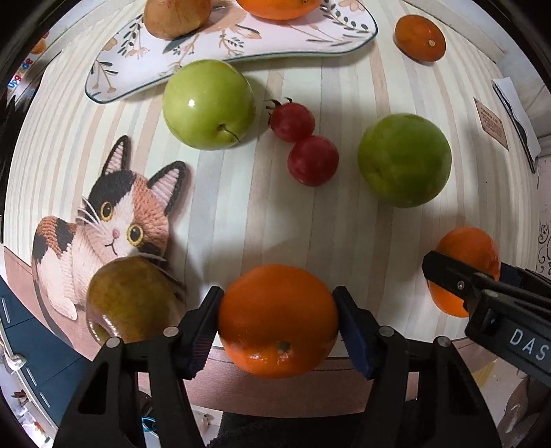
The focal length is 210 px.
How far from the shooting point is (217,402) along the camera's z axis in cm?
13.2

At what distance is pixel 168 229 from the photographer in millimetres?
130

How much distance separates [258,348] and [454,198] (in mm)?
183

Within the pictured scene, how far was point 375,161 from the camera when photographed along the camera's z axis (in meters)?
0.095

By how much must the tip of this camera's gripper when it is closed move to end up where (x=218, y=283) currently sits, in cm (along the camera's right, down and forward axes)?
(-3.8, -0.2, 0.0)

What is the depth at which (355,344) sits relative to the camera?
0.074 m

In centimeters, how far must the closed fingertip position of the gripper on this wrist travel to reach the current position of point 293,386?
8.3

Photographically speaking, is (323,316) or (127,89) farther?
(127,89)

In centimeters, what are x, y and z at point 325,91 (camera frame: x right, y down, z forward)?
(3.6, -10.5, 12.8)

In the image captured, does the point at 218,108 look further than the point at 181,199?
No

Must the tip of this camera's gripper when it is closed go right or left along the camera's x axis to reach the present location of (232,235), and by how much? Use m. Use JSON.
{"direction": "left", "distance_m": 0.027}

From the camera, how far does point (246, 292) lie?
0.309 ft

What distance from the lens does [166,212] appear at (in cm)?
13.0

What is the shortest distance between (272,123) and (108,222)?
0.145 m

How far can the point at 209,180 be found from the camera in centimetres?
12.9

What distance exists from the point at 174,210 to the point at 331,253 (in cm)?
10.7

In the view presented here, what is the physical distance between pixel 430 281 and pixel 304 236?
94mm

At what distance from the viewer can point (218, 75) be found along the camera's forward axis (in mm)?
82

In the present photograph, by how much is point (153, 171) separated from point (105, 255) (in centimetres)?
8.1

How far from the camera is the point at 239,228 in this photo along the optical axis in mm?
130

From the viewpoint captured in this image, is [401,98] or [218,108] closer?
[218,108]

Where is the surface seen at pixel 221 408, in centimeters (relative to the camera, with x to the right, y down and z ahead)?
(-4.8, 15.2, 13.3)

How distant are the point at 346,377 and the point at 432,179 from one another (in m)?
0.150

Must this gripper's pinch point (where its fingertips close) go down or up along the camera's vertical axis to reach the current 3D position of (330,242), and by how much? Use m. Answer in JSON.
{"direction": "up", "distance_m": 0.029}

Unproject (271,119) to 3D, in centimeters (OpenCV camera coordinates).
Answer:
(-0.3, -6.9, 11.4)
